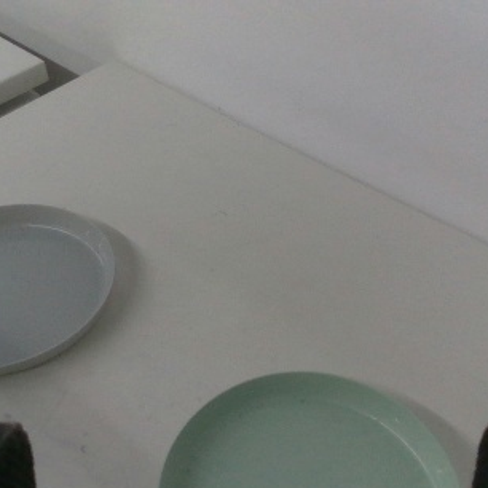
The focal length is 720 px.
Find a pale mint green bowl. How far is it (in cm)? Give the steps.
Location: (308, 487)
Endpoints: (163, 473), (453, 473)
Size in pixels = 453 - 163 = 290 px
True size ≈ 19.2 cm
Depth = focal length * true size / size in pixels = 720 * 19.2 / 290 = 47.7 cm
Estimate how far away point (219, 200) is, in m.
0.685
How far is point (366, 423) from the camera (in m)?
0.513
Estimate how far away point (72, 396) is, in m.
0.536
